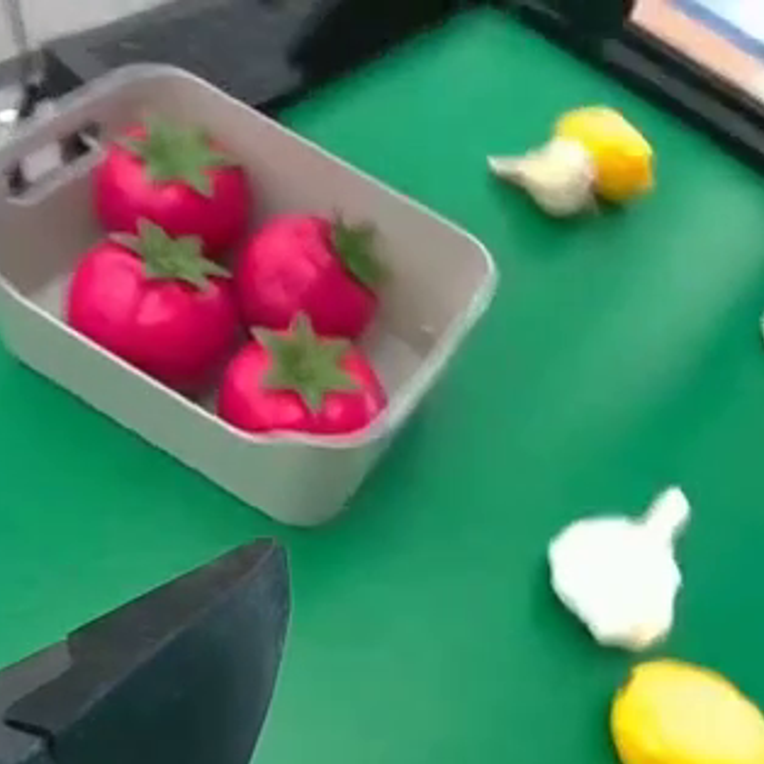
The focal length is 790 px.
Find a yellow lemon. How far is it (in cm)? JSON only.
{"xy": [692, 731], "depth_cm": 30.0}
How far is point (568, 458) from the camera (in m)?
0.410
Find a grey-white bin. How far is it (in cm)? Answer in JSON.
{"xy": [25, 234], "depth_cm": 34.1}
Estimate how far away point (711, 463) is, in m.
0.436
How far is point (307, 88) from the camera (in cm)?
51.6
